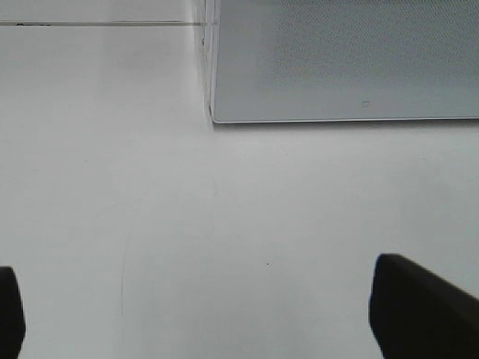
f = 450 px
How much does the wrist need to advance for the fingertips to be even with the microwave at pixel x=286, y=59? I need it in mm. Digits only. 388
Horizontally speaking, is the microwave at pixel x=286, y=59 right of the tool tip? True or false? True
